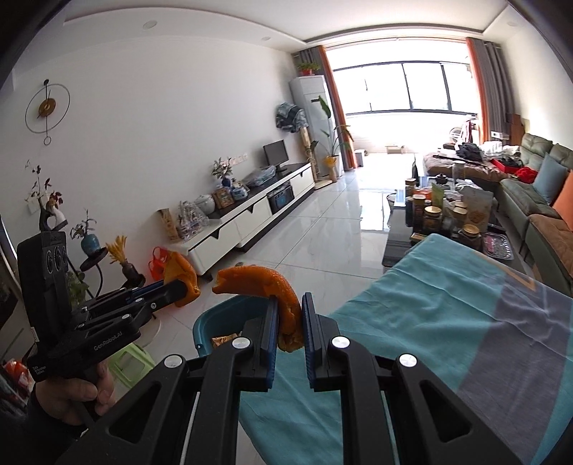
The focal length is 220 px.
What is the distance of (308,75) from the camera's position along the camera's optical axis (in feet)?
8.752

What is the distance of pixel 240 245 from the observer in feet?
6.460

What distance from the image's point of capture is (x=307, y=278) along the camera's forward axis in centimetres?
152.4

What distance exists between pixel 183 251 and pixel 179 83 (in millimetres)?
1608

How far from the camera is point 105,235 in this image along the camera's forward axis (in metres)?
1.207

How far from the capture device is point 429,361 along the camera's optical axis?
0.183 metres

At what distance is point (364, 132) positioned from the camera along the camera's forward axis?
425.5 cm

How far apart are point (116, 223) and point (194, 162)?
0.918 m

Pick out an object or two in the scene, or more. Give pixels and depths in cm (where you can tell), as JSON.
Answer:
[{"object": "bin", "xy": [229, 316], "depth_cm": 44.4}, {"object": "green stool", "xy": [132, 361]}]

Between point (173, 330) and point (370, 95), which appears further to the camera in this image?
point (370, 95)

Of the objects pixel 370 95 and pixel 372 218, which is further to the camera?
pixel 370 95

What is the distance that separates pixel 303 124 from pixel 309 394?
10.648 ft

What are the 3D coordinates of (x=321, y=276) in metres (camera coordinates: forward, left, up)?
(1.508, -0.222, -0.195)

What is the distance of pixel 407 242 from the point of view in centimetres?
91.2

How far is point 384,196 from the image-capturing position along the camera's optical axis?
7.890ft

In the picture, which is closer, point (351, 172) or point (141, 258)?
point (141, 258)

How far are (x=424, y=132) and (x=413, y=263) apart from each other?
485.3 centimetres

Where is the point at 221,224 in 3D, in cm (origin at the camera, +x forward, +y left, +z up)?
(174.2, 54.9, 19.4)
